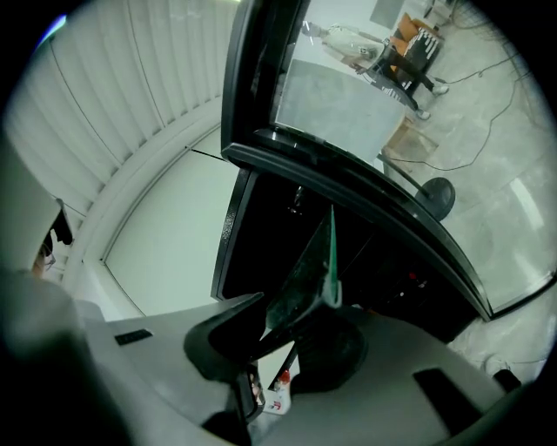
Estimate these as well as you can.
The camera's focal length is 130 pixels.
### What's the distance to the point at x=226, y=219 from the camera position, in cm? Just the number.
21.5

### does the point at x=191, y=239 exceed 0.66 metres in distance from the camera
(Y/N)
Y

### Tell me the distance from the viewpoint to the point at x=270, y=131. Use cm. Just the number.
10.6

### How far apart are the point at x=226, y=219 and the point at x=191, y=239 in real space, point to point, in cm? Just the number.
100.9

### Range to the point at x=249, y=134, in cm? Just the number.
10.7

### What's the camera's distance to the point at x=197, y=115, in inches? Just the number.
49.6

